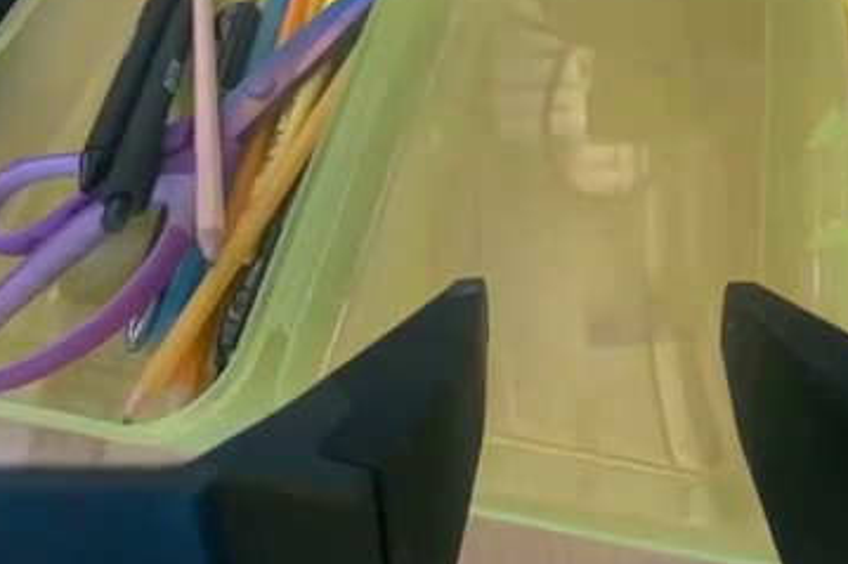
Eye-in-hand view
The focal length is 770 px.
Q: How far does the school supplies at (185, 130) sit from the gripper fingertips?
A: about 7.3 in
